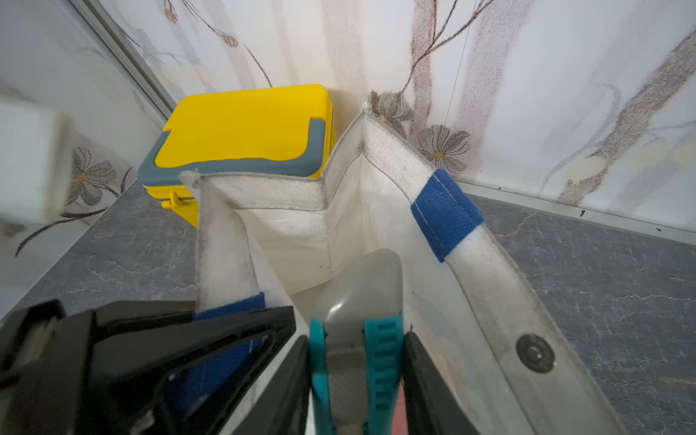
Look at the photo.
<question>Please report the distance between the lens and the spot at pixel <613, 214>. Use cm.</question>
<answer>38.0 cm</answer>
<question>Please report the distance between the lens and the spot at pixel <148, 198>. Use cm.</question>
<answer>46.4 cm</answer>
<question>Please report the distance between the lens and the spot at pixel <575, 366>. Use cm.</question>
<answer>9.2 cm</answer>
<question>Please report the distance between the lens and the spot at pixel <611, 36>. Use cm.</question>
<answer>24.1 cm</answer>
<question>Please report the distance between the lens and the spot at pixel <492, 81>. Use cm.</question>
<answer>30.5 cm</answer>
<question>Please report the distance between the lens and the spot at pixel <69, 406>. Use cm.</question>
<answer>6.7 cm</answer>
